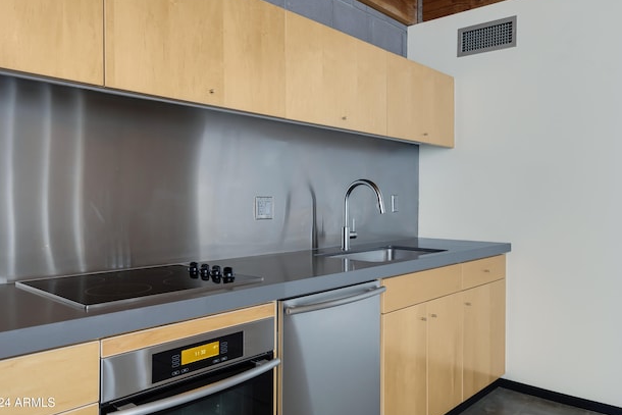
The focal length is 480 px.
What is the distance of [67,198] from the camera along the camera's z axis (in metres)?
1.71

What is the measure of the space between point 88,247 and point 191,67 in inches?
29.7

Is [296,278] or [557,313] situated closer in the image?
[296,278]

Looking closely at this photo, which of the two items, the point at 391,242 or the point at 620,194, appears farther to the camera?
the point at 391,242

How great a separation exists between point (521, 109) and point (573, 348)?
1.48 m

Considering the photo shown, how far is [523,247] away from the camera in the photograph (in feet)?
10.0

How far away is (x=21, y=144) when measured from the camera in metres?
1.60

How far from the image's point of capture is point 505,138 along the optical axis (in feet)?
10.3

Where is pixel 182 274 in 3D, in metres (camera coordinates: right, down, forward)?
(-0.47, 0.24, 1.75)

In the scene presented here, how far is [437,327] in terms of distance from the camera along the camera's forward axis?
96.2 inches

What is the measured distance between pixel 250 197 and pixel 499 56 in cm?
196

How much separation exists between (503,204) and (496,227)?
0.16 m

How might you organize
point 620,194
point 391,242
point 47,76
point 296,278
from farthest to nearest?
point 391,242
point 620,194
point 296,278
point 47,76

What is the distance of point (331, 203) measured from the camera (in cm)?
282

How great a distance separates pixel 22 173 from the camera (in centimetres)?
160

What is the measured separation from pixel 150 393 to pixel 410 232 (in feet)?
8.24

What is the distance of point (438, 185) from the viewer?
3452mm

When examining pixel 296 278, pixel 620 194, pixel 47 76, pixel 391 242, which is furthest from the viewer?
pixel 391 242

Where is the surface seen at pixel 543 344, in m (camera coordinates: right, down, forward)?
(1.42, 0.83, 2.97)

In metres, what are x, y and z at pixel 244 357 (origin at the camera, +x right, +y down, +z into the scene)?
(-0.20, 0.46, 1.49)

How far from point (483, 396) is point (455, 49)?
7.44ft

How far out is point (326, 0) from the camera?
2.84 metres

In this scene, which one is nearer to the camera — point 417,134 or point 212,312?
point 212,312
